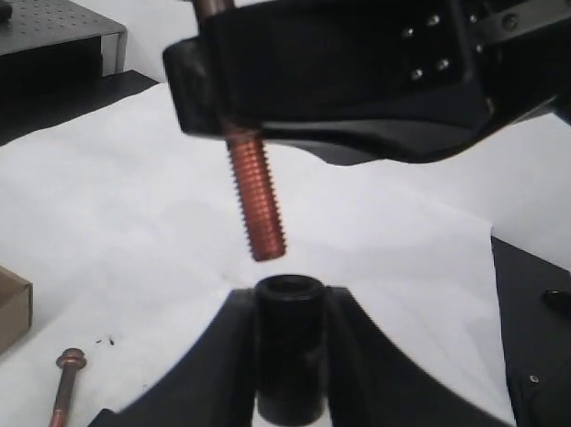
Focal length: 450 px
the black sleeve seen at 287,362 depth ... 0.104 metres
the surface at 521,342 depth (from camera) ... 0.499 metres
range delta the surface at 522,236 minus the surface at 185,185 ... 0.104 metres
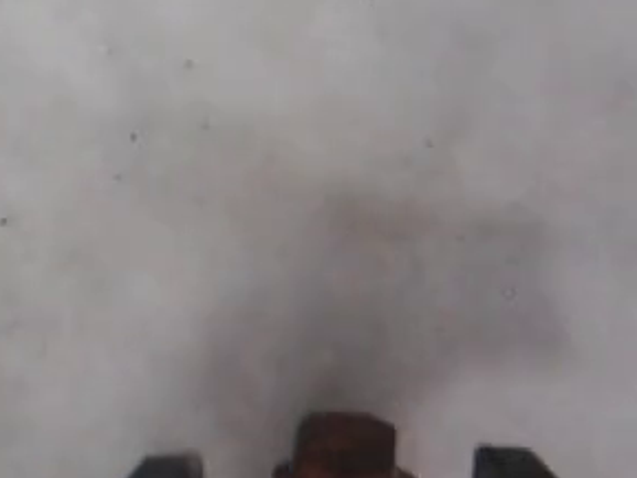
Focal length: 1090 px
the surface at 270,23 depth ... 0.172 metres
the surface at 12,5 depth (from camera) ... 0.164 metres
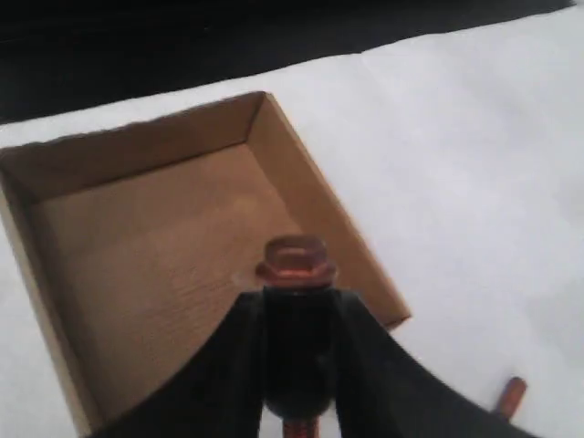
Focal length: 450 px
the surface at 155,273 depth ... 0.290 metres
the surface at 102,171 depth (from camera) ... 0.302 metres
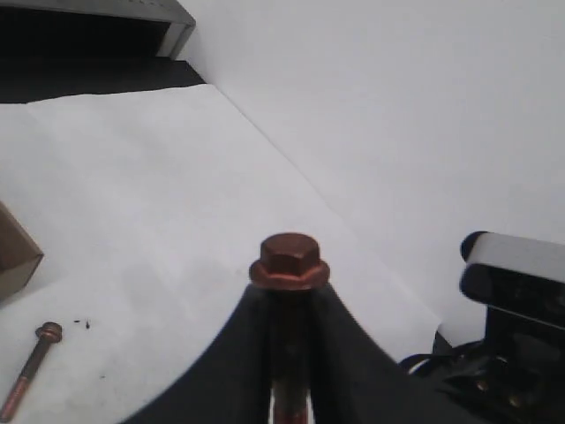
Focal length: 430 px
the white cloth seen at 159,177 depth ... 0.553 metres
the copper bolt seen at 289,263 depth (from camera) ... 0.102 metres
